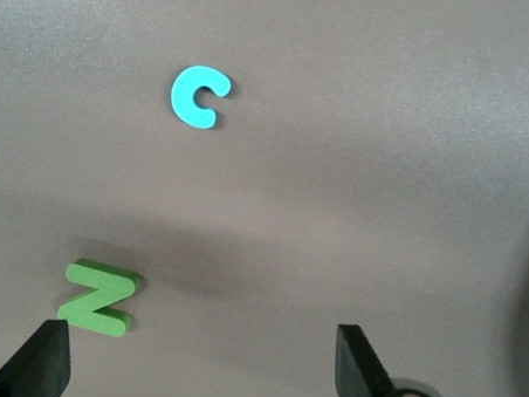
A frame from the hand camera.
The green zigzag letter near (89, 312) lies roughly 6.7cm from the fingertips.
